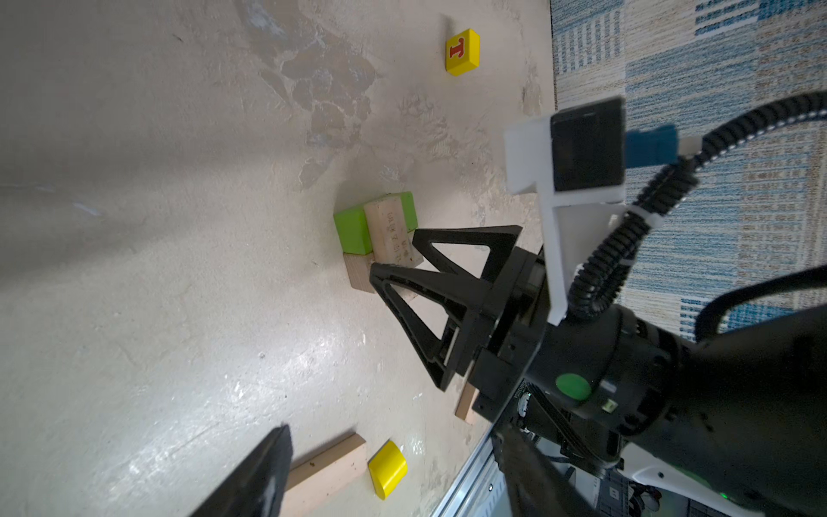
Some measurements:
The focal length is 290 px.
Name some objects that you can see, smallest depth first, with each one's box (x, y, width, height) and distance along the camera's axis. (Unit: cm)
- wooden block: [279, 434, 88, 83], 20.4 cm
- green block: [334, 206, 39, 49], 21.2 cm
- yellow block: [368, 441, 40, 59], 26.1 cm
- yellow block: [445, 29, 35, 47], 29.5 cm

